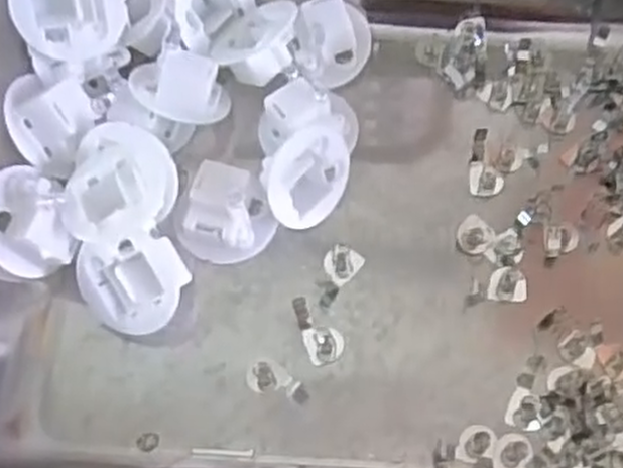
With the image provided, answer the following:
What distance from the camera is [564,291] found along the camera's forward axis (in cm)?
25.0

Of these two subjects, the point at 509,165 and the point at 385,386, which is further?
the point at 509,165

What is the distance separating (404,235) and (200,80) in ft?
0.273

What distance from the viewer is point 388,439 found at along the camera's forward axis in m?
0.231

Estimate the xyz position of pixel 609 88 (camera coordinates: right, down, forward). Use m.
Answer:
(0.105, -0.051, 0.278)

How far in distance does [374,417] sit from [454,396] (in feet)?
0.081

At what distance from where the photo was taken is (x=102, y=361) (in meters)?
0.248

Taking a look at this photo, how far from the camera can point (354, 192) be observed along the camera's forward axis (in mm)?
268

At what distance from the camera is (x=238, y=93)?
0.290m

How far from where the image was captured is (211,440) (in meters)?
0.236

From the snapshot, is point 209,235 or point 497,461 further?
point 209,235

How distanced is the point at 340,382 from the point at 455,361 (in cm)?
3.6

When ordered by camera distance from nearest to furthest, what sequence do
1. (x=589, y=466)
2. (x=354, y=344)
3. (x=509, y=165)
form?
1. (x=589, y=466)
2. (x=354, y=344)
3. (x=509, y=165)

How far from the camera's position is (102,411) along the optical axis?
24.3 centimetres

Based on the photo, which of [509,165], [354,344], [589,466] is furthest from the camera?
[509,165]

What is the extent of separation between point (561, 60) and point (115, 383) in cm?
18.8

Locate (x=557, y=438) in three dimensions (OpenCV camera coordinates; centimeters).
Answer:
(7.2, 6.0, 22.6)

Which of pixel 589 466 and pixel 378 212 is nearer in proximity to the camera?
pixel 589 466

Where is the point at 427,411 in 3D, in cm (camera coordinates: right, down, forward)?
(3.5, 5.3, 23.4)

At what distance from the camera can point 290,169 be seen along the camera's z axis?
25.2 cm

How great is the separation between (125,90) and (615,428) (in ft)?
0.608

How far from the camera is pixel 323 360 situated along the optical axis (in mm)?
242
